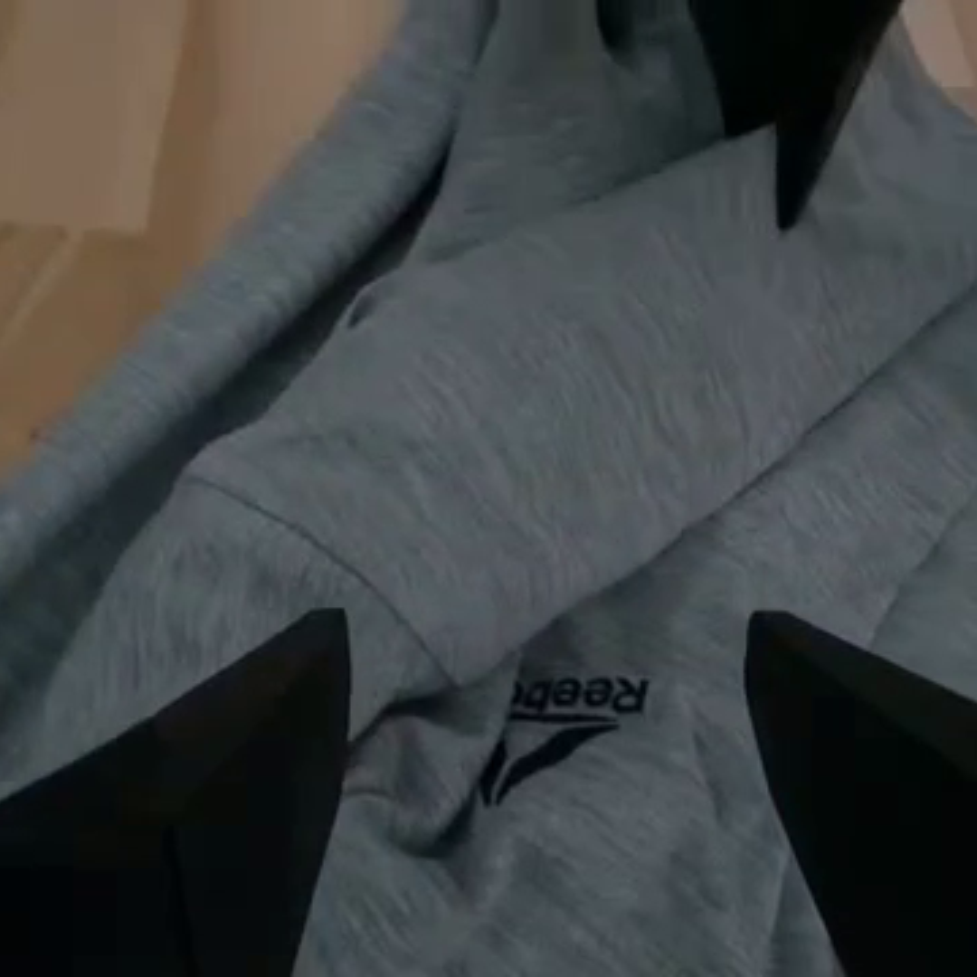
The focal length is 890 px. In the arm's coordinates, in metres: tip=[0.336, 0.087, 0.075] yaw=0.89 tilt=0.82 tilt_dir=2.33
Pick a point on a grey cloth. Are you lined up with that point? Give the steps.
Grey cloth: at (533, 416)
Where the gripper would land if lowered vertically: (481, 737)
Gap right in the image ~ 0.007 m
Gap up in the image ~ 0.058 m
Image right, in the arm's axes = (cos(yaw), sin(yaw)) = (cos(0.89), sin(0.89)) = (0.629, 0.777)
Image up, in the arm's axes = (-sin(yaw), cos(yaw)) = (-0.777, 0.629)
Move = gap right * image right + gap up * image up = 0.007 * (0.629, 0.777) + 0.058 * (-0.777, 0.629) = (-0.041, 0.042) m
Goal = tip + move = (0.336, 0.087) + (-0.041, 0.042) = (0.295, 0.129) m
Length of the move = sqrt((-0.041)**2 + 0.042**2) = 0.059 m
Lined up (within 0.02 m)? 0.059 >= 0.02, so no
